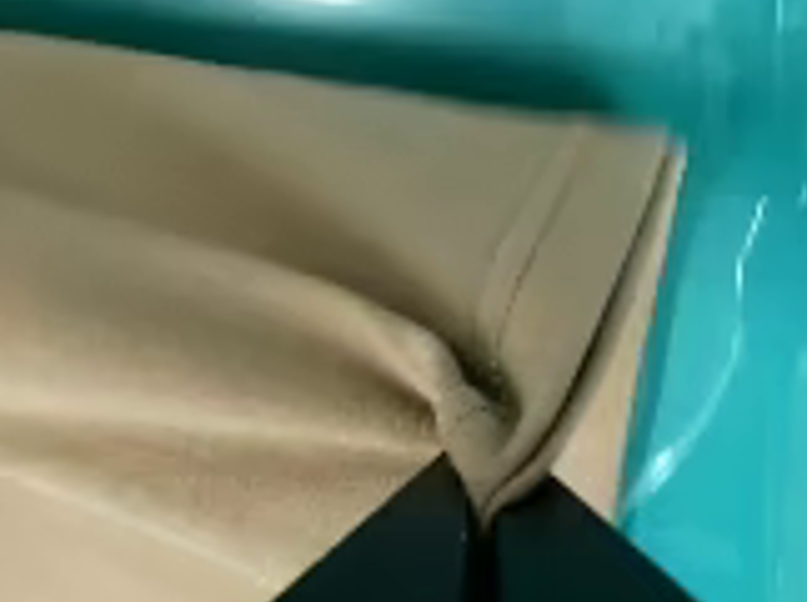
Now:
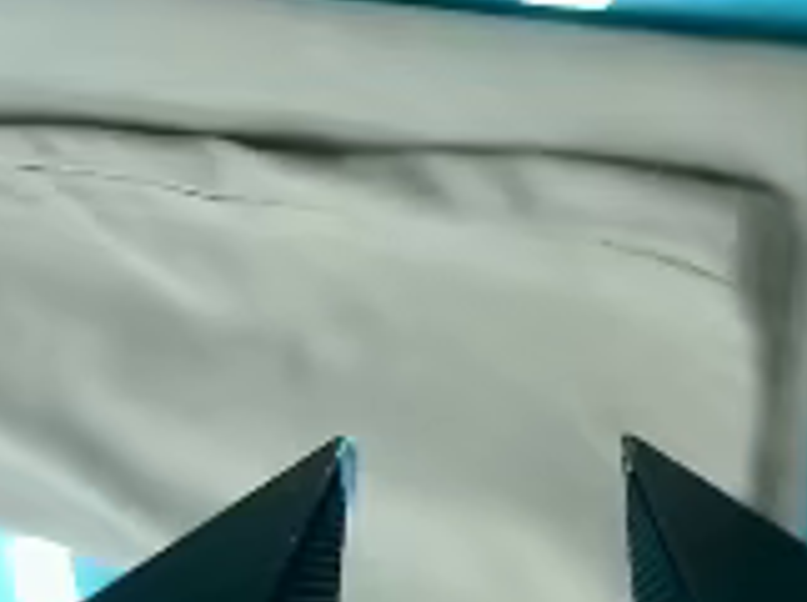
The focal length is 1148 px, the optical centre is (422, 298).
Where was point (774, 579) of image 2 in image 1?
on the gripper
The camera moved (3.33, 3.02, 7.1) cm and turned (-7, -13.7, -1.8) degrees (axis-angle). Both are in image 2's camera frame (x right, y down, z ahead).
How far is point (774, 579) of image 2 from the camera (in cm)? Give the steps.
Same point in image 1: it moves with the camera, so can't triangulate
Estimated depth: about 11.8 cm
